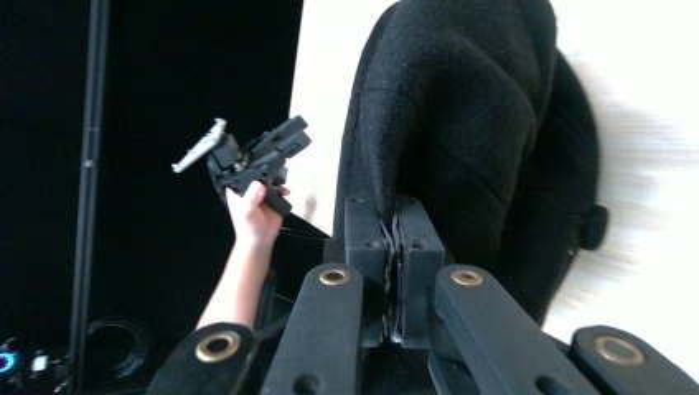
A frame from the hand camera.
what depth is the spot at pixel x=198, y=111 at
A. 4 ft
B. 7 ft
A
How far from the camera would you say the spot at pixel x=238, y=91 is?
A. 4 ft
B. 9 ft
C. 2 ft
A
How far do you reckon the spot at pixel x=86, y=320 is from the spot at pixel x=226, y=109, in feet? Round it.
3 ft
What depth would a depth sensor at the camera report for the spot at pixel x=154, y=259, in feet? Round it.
4 ft
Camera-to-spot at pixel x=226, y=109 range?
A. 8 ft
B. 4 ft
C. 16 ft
B
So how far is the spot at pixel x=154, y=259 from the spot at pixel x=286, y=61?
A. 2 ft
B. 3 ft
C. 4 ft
B
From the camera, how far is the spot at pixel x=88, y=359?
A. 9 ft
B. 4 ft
B
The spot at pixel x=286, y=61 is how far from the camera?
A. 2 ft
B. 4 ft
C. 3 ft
B
